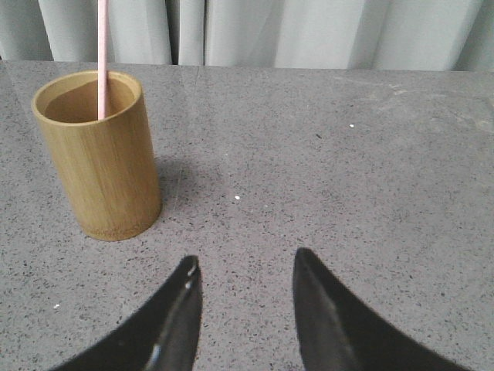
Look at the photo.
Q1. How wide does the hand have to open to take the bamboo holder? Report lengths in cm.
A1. around 7.5cm

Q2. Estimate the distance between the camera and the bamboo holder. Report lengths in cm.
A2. around 28.4cm

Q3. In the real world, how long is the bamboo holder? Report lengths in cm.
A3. around 14.8cm

